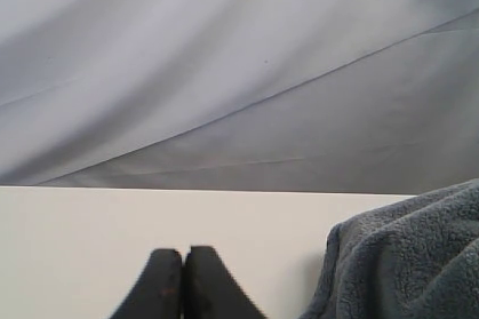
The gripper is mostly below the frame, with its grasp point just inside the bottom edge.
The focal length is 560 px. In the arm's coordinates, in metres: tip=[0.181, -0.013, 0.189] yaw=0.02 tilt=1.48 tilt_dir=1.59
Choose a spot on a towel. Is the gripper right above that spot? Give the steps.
Towel: at (439, 301)
Going straight down, the gripper lands: below the image
Error right in the image ≈ 0.100 m
Error up in the image ≈ 0.078 m
Image right, in the arm's axes = (cos(yaw), sin(yaw)) = (cos(0.02), sin(0.02)) = (1.000, 0.020)
Image up, in the arm's axes = (-sin(yaw), cos(yaw)) = (-0.020, 1.000)
Move = error right × image right + error up × image up = 0.100 × (1.000, 0.020) + 0.078 × (-0.020, 1.000) = (0.098, 0.080) m
New position = tip + move = (0.181, -0.013) + (0.098, 0.080) = (0.279, 0.067) m
Distance to move = √(0.098² + 0.080²) = 0.127 m
Lined up (within 0.02 m)? 0.127 ≥ 0.02, so no
